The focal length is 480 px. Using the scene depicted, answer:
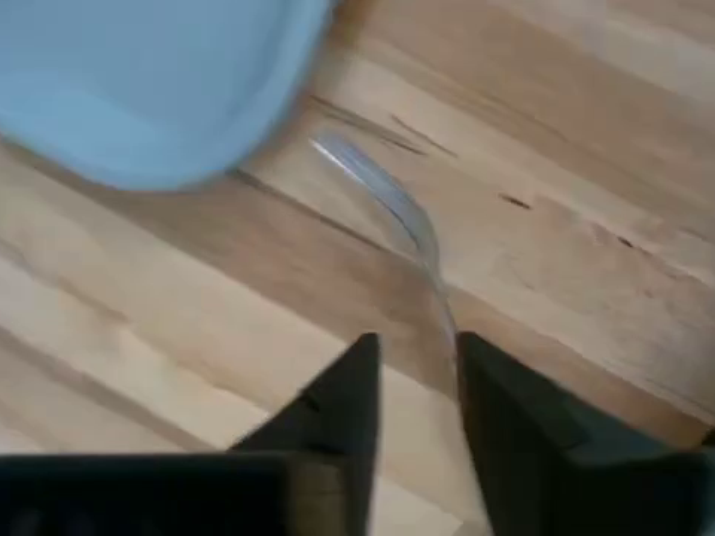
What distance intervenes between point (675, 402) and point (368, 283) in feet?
0.402

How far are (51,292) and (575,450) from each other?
240 mm

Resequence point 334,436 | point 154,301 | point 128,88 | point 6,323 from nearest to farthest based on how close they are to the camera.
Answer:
1. point 334,436
2. point 128,88
3. point 154,301
4. point 6,323

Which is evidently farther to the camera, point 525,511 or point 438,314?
point 438,314

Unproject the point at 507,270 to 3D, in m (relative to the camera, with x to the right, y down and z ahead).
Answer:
(0.054, 0.001, 0.172)

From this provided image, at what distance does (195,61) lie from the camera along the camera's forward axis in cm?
17.3

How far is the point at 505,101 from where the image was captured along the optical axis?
15.4 centimetres

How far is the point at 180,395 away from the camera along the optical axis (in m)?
0.230

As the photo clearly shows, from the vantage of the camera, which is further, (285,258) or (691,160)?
(285,258)

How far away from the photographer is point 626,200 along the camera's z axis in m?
0.154

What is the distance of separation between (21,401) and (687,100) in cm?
32.3

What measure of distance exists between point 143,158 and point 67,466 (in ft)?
0.560

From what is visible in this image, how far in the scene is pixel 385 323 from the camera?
19.1 cm

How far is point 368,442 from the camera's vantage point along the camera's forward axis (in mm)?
74

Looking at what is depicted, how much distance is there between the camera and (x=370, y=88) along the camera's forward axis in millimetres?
163

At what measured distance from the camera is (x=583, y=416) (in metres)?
0.066

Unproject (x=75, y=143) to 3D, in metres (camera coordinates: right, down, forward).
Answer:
(-0.108, -0.048, 0.188)
